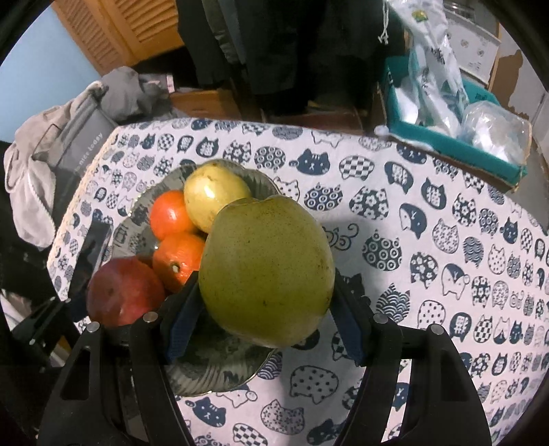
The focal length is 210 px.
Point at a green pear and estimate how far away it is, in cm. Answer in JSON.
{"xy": [266, 271], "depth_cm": 8.0}
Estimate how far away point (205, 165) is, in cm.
18.4
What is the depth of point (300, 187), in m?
0.235
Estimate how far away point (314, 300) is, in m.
0.085
